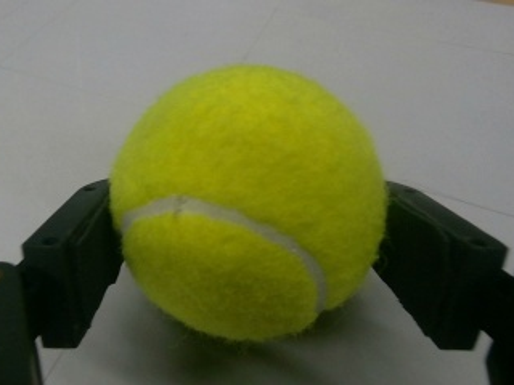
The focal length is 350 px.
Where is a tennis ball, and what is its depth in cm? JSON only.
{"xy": [248, 196], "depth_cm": 5.6}
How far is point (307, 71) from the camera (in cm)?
17.5
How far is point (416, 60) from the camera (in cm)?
17.8
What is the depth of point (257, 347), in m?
0.104
